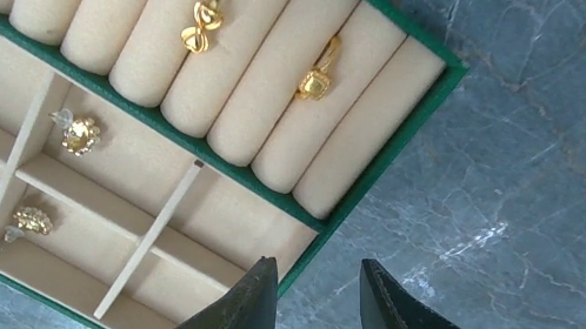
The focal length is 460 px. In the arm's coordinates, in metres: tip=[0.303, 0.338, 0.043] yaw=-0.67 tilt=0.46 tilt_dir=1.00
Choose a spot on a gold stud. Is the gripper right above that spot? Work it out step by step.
Gold stud: at (210, 18)
Spot straight below the gripper: (319, 258)
Gap right in the image ≈ -0.028 m
Gap up in the image ≈ 0.075 m
Image right, in the arm's axes = (cos(yaw), sin(yaw)) = (cos(-0.67), sin(-0.67)) = (0.784, -0.621)
Image up, in the arm's axes = (-sin(yaw), cos(yaw)) = (0.621, 0.784)
Move = gap right × image right + gap up × image up = -0.028 × (0.784, -0.621) + 0.075 × (0.621, 0.784) = (0.025, 0.076) m
Goal = tip + move = (0.303, 0.338) + (0.025, 0.076) = (0.328, 0.414) m
Distance to move = √(0.025² + 0.076²) = 0.080 m
Lined up (within 0.02 m)? 0.080 ≥ 0.02, so no
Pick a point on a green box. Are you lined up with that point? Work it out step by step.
Green box: at (92, 82)
Spot straight below the gripper: (319, 258)
Gap right in the image ≈ -0.067 m
Gap up in the image ≈ 0.058 m
Image right, in the arm's axes = (cos(yaw), sin(yaw)) = (cos(-0.67), sin(-0.67)) = (0.784, -0.621)
Image up, in the arm's axes = (-sin(yaw), cos(yaw)) = (0.621, 0.784)
Move = gap right × image right + gap up × image up = -0.067 × (0.784, -0.621) + 0.058 × (0.621, 0.784) = (-0.017, 0.087) m
Goal = tip + move = (0.303, 0.338) + (-0.017, 0.087) = (0.286, 0.425) m
Distance to move = √((-0.017)² + 0.087²) = 0.089 m
Lined up (within 0.02 m)? 0.089 ≥ 0.02, so no
